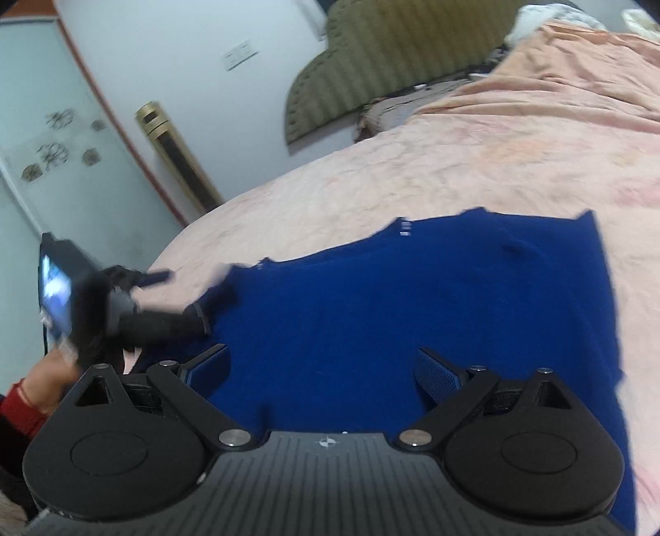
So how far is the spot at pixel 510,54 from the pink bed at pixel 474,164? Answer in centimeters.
50.7 centimeters
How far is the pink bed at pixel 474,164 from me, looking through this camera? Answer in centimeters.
32.6 centimeters
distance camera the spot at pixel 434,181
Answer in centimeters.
34.5 centimeters
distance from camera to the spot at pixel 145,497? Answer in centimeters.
3.4 centimeters
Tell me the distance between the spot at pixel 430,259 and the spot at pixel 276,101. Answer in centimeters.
134.3 centimeters
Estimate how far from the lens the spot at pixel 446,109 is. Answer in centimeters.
53.2 centimeters
